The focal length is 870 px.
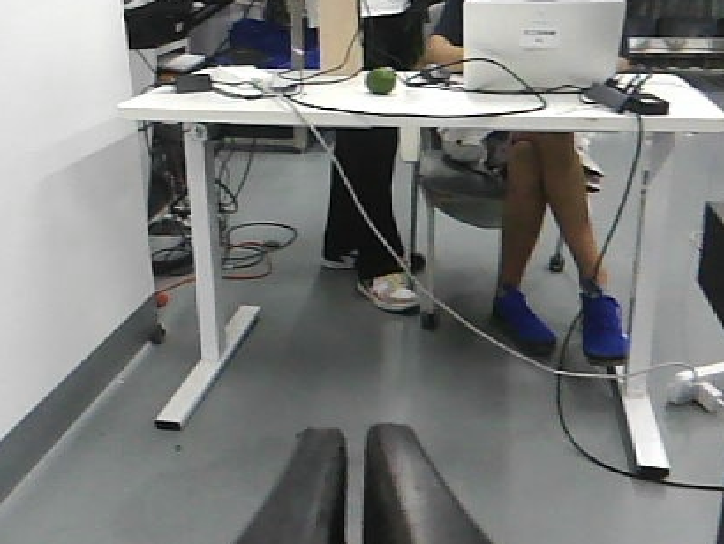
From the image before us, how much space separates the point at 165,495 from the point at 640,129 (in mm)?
1234

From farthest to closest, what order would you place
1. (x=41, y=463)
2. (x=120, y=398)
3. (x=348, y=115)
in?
(x=120, y=398) → (x=41, y=463) → (x=348, y=115)

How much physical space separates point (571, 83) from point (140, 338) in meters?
1.320

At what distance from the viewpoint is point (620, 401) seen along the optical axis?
87.15 inches

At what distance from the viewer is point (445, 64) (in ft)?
6.726

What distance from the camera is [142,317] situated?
2.393 m

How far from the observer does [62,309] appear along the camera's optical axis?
1.964 m

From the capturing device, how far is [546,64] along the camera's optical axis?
1883 millimetres

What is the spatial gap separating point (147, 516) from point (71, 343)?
463 mm

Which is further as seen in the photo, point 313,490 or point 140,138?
point 140,138

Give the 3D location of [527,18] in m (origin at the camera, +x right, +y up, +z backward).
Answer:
(0.350, 0.536, -1.853)

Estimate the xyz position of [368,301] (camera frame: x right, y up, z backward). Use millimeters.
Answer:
(23, -98, -2859)

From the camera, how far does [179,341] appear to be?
2557 millimetres

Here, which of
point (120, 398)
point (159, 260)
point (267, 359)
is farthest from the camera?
point (159, 260)

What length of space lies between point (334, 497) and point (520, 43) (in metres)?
1.887

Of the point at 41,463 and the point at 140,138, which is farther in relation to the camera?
the point at 140,138

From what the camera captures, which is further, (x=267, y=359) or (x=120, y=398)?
(x=267, y=359)

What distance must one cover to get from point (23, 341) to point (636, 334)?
53.65 inches

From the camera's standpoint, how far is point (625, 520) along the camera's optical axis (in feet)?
5.932

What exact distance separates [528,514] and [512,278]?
0.788m

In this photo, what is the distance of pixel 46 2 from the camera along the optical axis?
1829 millimetres

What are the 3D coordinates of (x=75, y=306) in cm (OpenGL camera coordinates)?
(-66.5, -8.1, -201.7)

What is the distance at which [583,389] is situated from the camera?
7.468 feet
